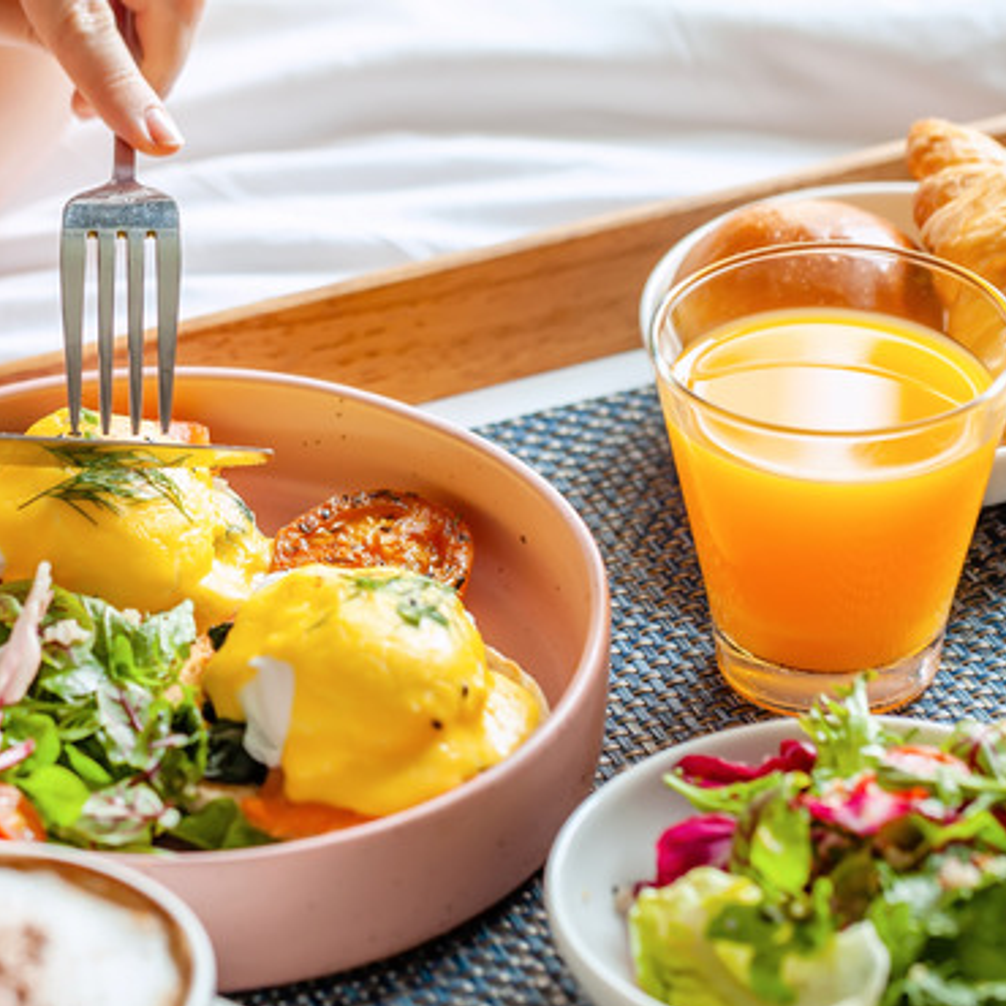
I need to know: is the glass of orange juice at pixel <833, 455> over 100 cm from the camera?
no
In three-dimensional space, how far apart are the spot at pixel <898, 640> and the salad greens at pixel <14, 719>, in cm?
~20.1 cm
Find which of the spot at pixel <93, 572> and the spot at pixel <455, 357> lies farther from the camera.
the spot at pixel <455, 357>
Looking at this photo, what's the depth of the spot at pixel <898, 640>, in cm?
~71.0 cm
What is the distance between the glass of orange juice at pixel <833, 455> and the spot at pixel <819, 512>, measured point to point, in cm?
~1.5 cm
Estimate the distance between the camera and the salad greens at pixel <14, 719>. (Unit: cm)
~67.0 cm
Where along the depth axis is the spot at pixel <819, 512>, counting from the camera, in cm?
~68.8 cm
